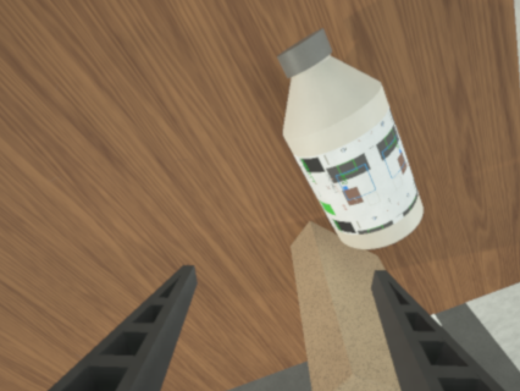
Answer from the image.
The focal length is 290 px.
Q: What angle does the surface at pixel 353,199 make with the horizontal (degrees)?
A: 21 degrees.
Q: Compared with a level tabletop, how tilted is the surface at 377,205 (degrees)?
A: 0 degrees.
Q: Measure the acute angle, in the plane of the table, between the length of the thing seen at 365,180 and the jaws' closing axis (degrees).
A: 60 degrees.
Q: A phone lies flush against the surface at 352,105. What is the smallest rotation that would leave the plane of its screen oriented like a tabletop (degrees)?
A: 40 degrees.
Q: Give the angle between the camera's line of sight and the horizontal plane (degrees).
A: 63 degrees.
